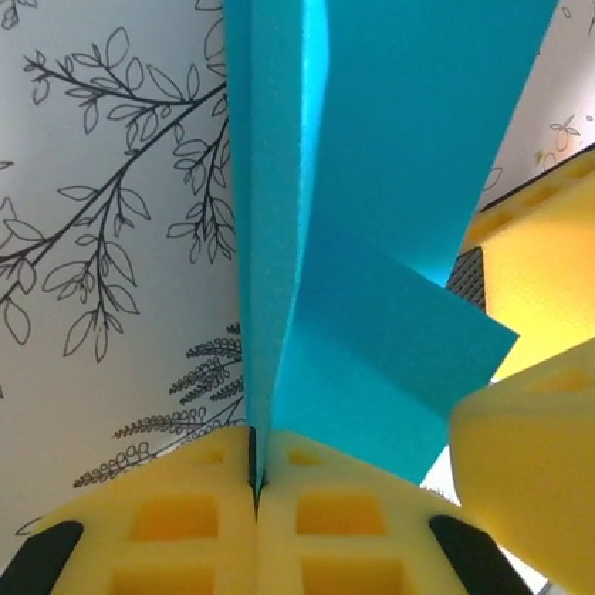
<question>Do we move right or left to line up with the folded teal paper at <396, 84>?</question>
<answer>Should be right.</answer>
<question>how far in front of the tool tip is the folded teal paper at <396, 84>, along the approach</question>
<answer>Looks like 0.032 metres.</answer>
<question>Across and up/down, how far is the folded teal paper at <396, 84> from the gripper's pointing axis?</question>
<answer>Go 0.025 metres to the right and 0.056 metres up.</answer>
